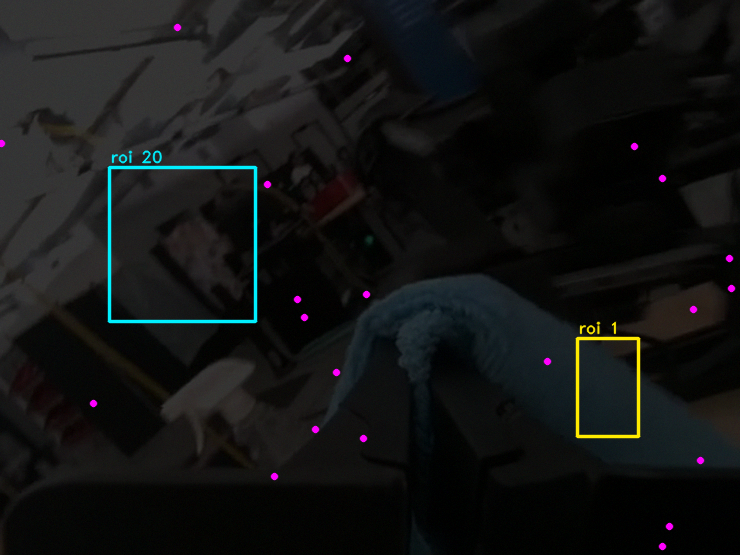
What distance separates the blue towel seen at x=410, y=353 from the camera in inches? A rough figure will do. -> 4 in
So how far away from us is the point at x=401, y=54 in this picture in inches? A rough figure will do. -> 36 in
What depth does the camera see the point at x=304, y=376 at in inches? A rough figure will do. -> 161 in
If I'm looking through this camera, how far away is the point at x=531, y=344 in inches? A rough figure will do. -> 4 in
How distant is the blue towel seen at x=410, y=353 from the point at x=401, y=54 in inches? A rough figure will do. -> 36 in
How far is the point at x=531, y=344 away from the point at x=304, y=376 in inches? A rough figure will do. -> 162 in
